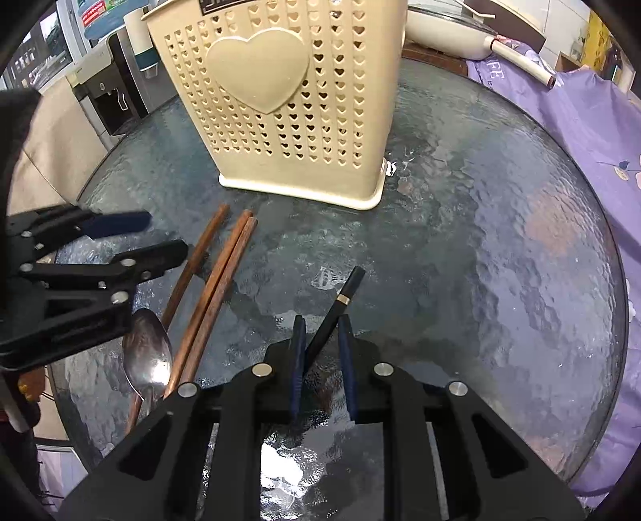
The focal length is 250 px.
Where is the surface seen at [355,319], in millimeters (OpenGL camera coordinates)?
(20, -34, -134)

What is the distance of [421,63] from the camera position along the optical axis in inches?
14.20

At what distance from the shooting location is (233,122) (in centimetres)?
13.0

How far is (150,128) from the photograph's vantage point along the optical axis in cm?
28.7

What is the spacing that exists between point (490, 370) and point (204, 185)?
25.9 cm

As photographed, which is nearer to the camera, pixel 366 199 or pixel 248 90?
pixel 248 90

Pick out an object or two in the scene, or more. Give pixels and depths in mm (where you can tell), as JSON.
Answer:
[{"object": "glass table", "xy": [501, 241]}, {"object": "utensil holder", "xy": [289, 100], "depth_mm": 106}, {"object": "black chopstick", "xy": [337, 311]}, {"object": "metal spoon", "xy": [146, 353], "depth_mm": 117}]

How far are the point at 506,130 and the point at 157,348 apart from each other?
1.449ft

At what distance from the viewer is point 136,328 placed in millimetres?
121

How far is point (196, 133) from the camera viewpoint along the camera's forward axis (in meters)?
0.25

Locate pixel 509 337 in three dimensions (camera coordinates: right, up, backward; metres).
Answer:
(0.122, -0.051, -0.119)

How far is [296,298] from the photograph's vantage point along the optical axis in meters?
0.14

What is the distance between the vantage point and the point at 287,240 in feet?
0.53

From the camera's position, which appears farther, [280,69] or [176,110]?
[176,110]

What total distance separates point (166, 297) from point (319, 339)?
11.0 cm

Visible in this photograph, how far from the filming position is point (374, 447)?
0.10 metres

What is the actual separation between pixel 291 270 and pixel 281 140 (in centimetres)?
8.0

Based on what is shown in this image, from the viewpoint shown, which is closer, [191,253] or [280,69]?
[280,69]
